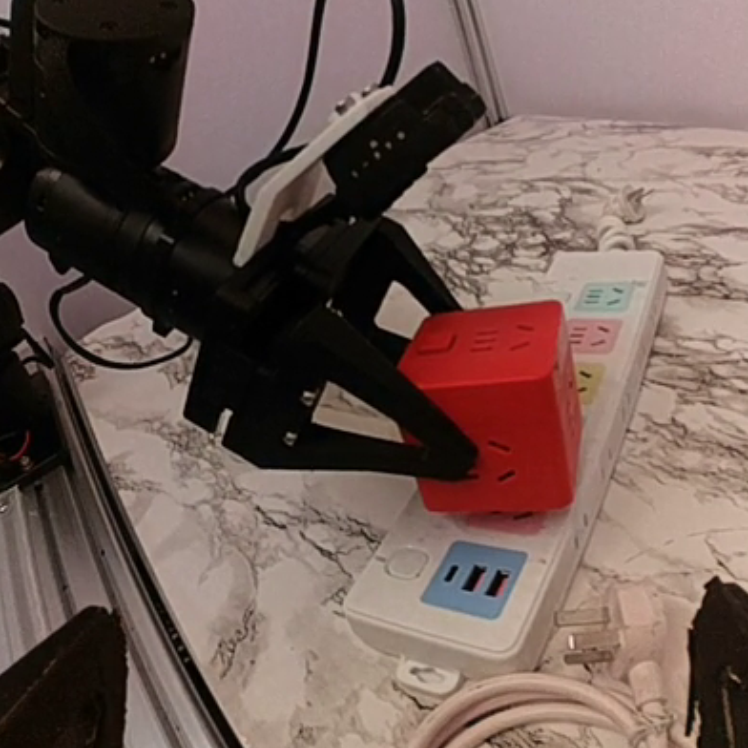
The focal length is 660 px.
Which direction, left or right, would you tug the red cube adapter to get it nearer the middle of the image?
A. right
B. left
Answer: B
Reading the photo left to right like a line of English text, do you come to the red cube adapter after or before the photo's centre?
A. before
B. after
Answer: B
